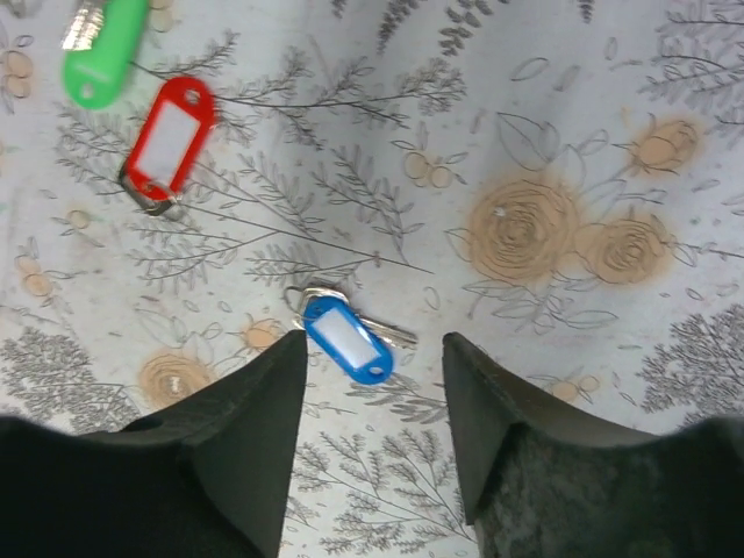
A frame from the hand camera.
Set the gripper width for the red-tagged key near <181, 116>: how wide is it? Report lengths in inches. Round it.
1
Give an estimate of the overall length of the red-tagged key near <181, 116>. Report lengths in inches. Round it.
2
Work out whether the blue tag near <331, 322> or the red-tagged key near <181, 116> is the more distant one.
blue tag
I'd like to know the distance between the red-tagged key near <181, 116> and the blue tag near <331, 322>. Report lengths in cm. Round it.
10
